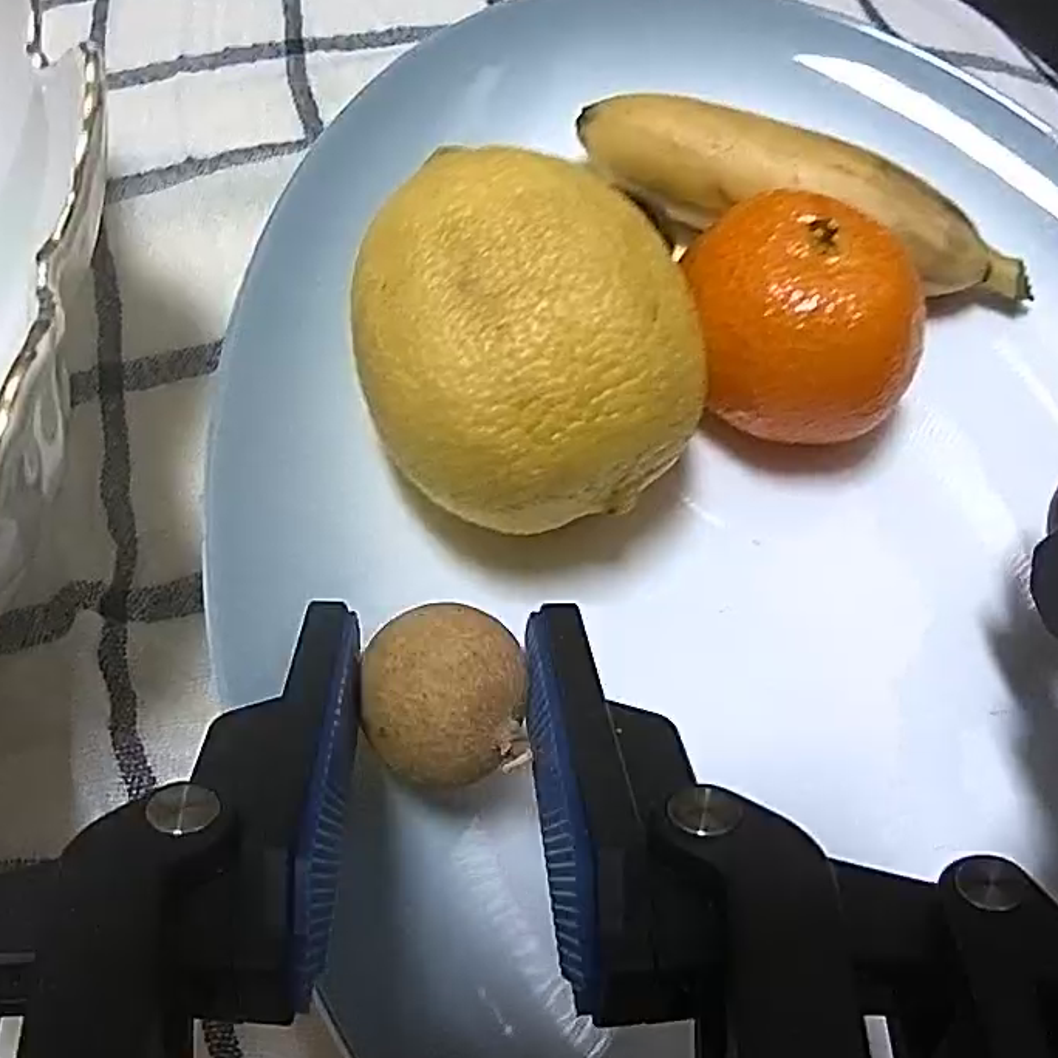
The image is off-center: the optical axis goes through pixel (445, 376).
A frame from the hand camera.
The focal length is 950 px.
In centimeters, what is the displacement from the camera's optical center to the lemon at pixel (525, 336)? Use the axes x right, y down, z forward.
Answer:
[1.1, -0.7, 12.9]
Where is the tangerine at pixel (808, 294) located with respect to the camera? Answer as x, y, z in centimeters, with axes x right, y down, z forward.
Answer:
[6.1, -1.6, 15.1]
